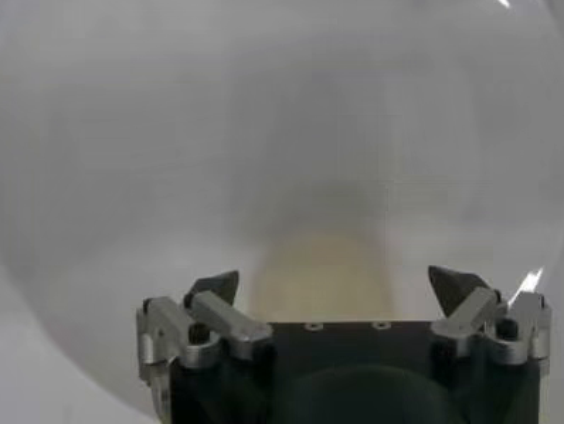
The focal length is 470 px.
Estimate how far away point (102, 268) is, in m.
0.243
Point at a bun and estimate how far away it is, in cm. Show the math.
Location: (325, 275)
Endpoints: (254, 277), (388, 277)
Apparent size = 388 - 254 = 134 px
Actual size ~ 7.8 cm
Depth = focal length * actual size / apparent size = 470 * 7.8 / 134 = 27.4 cm
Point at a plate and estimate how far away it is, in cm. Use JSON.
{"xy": [285, 116], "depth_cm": 26.0}
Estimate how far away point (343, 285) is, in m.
0.269
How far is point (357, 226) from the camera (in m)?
0.269
